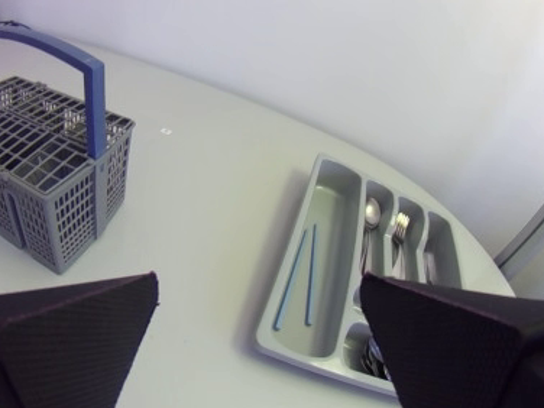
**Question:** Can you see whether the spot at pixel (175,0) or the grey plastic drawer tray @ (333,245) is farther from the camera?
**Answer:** spot at pixel (175,0)

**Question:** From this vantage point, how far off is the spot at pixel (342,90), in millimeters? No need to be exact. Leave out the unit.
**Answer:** 719

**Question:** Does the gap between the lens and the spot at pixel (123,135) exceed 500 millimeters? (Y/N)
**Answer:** N

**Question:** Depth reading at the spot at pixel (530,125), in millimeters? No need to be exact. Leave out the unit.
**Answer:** 636

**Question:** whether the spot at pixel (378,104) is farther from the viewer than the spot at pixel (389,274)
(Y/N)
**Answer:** Y

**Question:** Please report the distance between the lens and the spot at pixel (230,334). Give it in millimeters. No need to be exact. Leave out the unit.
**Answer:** 319

